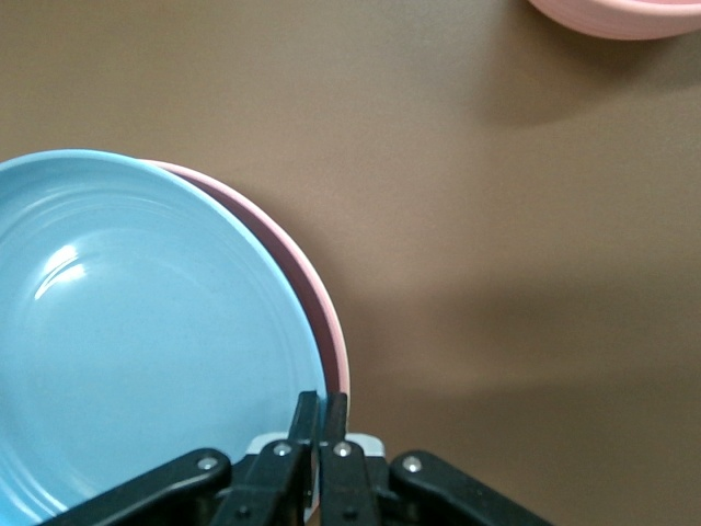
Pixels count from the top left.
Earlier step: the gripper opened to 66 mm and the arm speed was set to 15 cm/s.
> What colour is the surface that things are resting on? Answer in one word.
Brown
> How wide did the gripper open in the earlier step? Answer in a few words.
It opened to 66 mm
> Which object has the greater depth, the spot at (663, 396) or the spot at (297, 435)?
spot at (663, 396)
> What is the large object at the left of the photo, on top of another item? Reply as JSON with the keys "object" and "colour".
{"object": "plate", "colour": "blue"}
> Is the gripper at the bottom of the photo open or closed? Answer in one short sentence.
The gripper is closed, with its fingers together.
